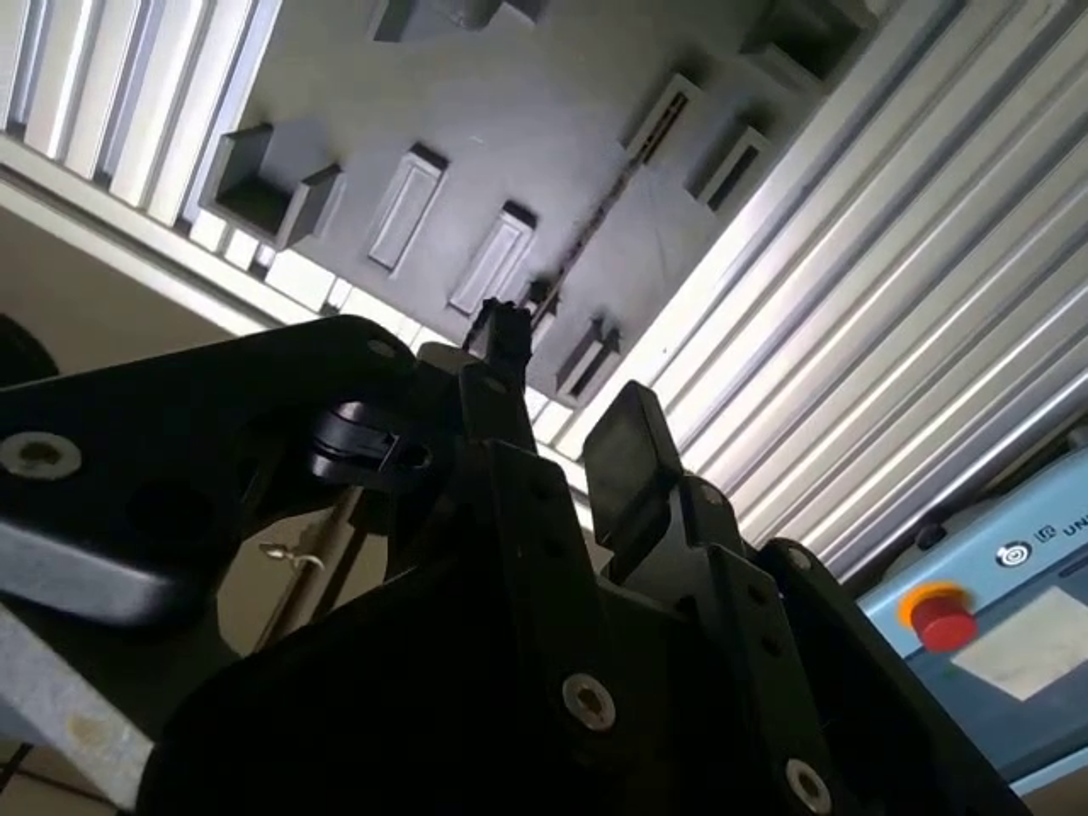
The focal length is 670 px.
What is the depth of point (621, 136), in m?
0.29
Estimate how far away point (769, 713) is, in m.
0.07
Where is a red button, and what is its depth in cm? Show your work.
Position in the image: (942, 621)
Edge pixels: (928, 598), (958, 648)
Size in pixels = sqrt((958 - 928)**2 + (648 - 598)**2) = 58 px
Actual size ~ 2.8 cm
Distance = focal length * actual size / size in pixels = 670 * 2.8 / 58 = 32.3 cm
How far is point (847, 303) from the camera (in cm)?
32.6
